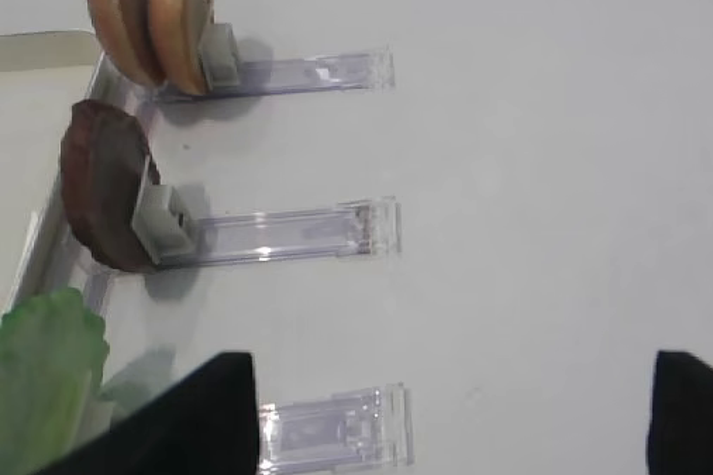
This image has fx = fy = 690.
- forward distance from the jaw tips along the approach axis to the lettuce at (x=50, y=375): 0.140 m
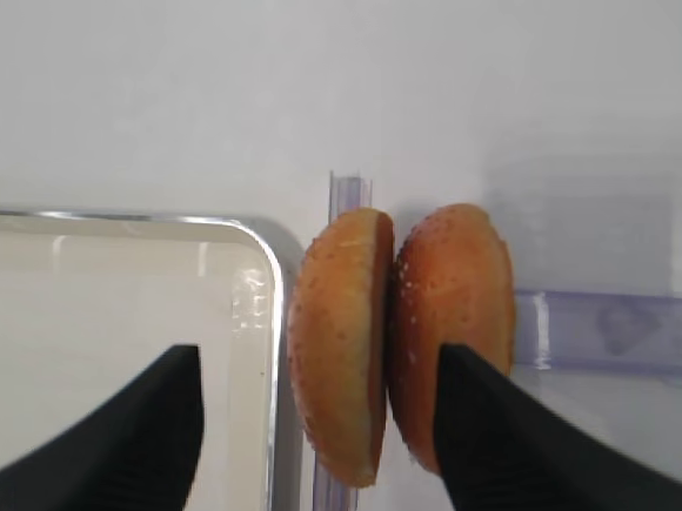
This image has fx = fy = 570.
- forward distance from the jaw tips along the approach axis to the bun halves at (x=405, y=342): 0.054 m
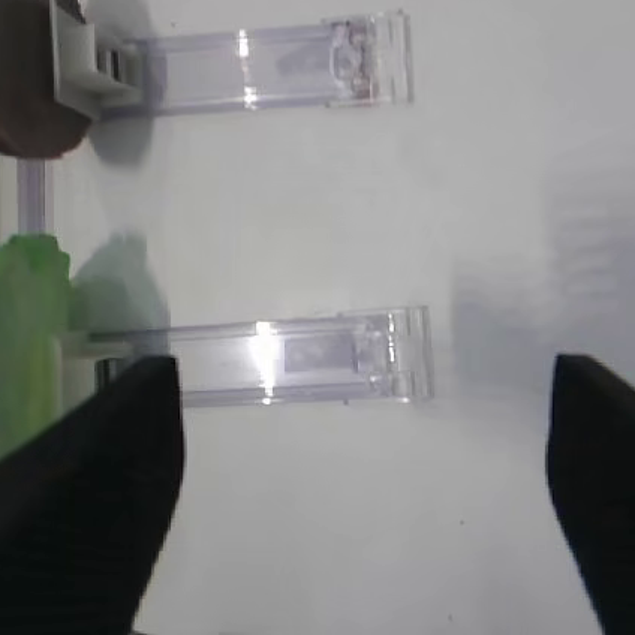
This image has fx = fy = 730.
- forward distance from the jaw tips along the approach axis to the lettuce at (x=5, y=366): 0.113 m
